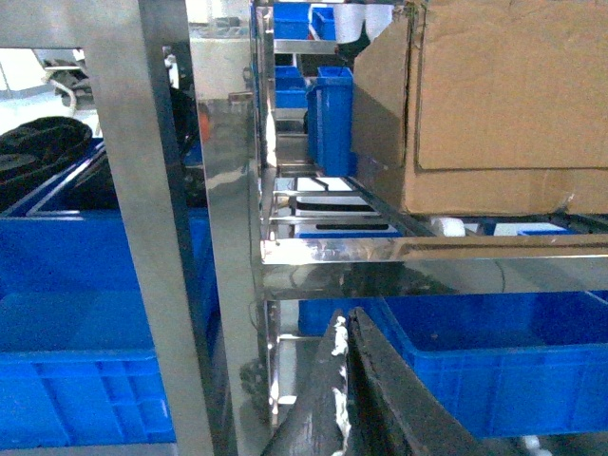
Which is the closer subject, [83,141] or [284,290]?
[284,290]

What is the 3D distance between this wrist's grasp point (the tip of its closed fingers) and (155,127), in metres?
0.20

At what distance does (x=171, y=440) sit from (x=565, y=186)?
53.7cm

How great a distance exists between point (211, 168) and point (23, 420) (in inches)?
16.31

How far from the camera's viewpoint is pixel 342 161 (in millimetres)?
718

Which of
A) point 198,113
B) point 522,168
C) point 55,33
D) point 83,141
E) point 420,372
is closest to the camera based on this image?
point 55,33

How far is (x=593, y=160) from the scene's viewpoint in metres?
0.38

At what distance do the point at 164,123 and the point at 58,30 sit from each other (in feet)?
0.24

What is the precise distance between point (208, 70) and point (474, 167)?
0.859 feet

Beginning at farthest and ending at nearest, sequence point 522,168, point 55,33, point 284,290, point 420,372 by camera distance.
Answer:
point 420,372, point 522,168, point 284,290, point 55,33

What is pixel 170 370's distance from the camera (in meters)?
0.36

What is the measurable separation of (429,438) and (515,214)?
15.62 inches

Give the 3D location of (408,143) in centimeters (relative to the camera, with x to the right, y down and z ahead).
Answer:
(9.1, -8.8, 37.1)

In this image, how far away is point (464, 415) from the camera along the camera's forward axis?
613 mm

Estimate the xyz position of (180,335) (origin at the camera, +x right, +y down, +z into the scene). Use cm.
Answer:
(-11.6, 8.8, 33.7)

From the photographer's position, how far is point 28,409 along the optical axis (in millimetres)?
441

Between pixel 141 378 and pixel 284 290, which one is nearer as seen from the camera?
pixel 284 290

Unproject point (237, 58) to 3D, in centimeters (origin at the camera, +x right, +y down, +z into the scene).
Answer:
(-4.8, -11.1, 24.1)

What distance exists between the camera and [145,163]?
257mm

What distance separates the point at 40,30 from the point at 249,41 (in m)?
0.12

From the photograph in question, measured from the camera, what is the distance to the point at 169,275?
303 mm

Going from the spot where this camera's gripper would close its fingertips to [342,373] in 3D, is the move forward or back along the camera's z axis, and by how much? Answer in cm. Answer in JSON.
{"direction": "back", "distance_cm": 2.6}

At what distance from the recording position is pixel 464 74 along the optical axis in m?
0.35

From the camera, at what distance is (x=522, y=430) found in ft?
2.05

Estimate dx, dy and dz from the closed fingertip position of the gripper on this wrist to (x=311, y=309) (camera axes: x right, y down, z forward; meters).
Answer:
(-0.016, 0.157, 0.837)

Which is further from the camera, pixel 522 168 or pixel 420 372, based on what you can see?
pixel 420 372

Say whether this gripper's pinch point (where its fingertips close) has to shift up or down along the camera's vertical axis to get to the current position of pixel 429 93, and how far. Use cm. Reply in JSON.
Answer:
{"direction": "up", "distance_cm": 15.1}
